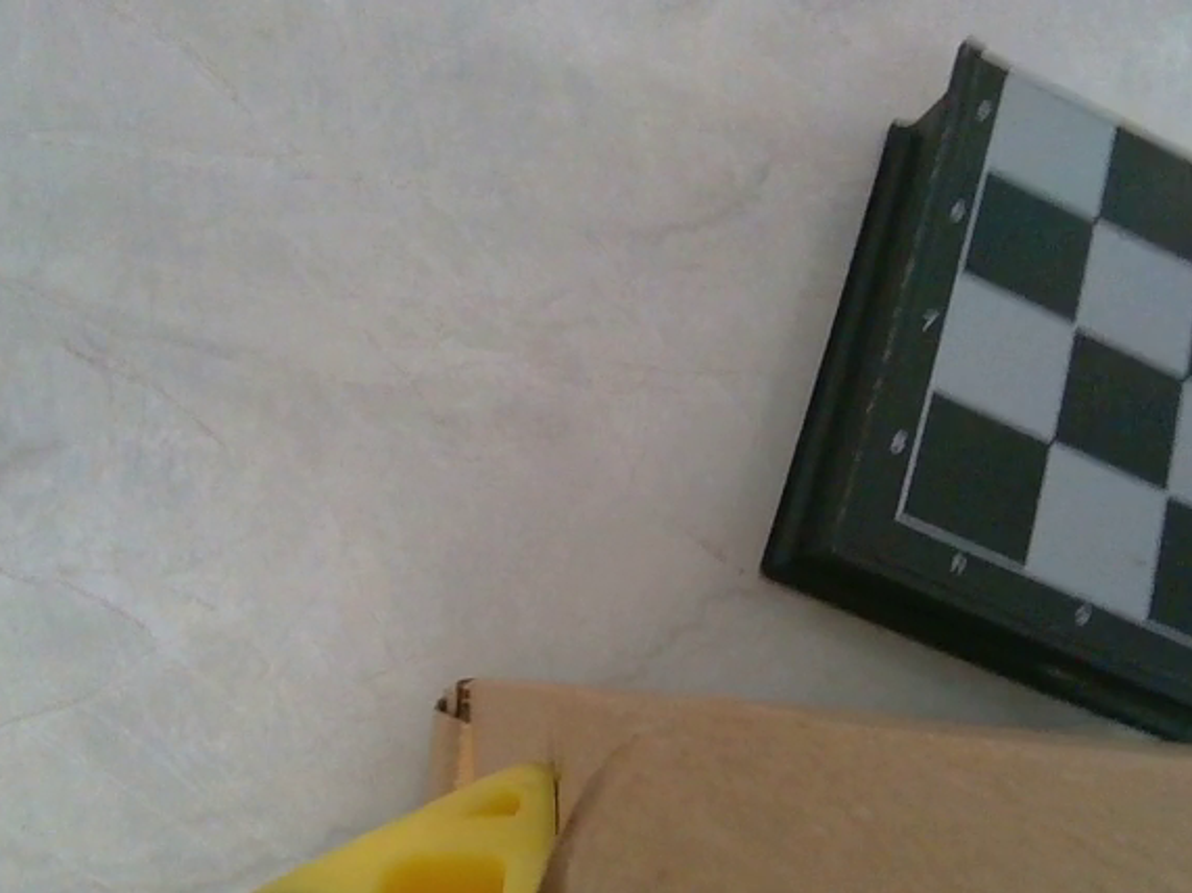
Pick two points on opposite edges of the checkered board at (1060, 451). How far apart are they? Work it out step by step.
Physical size ≈ 18.0 cm
Endpoints: (997, 667), (1152, 140)
Size in pixels = √((1152 - 997)² + (667 - 140)²) = 549 px
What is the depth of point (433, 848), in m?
0.07
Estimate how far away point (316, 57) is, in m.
0.26
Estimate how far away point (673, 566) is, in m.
0.25
